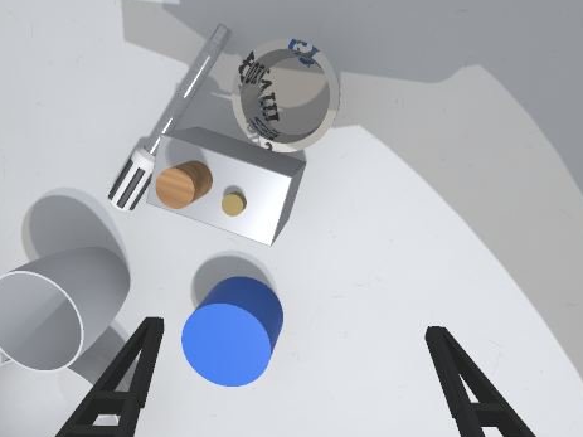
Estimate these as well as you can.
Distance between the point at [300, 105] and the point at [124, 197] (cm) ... 12.0
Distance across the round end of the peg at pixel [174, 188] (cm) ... 1.9
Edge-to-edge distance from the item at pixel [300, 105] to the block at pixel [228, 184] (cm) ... 0.6
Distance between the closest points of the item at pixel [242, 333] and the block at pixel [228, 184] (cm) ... 4.5
